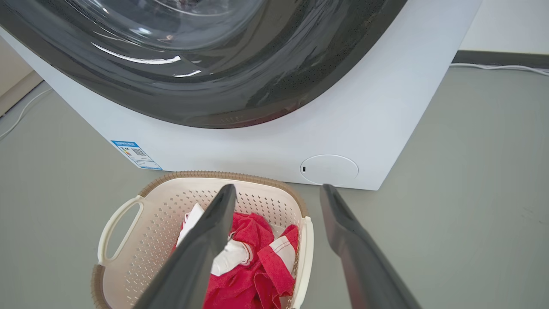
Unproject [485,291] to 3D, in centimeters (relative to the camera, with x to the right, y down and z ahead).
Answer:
(37.5, 21.2, 35.8)

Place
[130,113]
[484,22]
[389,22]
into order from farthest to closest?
[484,22] > [130,113] > [389,22]

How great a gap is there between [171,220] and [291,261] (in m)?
0.262

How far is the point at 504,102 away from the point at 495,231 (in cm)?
45.6

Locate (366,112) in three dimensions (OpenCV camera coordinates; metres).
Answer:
(0.133, -0.087, 0.308)

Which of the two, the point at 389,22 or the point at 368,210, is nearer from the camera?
the point at 389,22

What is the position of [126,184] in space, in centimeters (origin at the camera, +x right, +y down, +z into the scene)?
(-41.3, 3.6, 58.7)

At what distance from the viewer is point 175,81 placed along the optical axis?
29.2 centimetres

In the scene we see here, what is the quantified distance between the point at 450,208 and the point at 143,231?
633 millimetres

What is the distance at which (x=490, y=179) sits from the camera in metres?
0.486

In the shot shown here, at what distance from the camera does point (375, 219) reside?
457 millimetres

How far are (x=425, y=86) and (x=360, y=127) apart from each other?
98mm

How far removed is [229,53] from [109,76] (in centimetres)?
18.5

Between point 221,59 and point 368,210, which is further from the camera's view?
point 368,210

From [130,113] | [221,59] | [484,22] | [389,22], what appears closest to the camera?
[389,22]

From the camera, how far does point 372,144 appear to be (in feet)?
1.186

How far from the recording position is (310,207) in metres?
0.481

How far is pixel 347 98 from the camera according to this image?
0.969 feet

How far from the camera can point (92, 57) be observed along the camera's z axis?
0.924 feet

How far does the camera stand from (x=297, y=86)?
0.254 m

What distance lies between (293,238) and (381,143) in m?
0.221

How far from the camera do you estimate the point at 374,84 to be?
10.62 inches

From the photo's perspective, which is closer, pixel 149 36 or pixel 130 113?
pixel 149 36
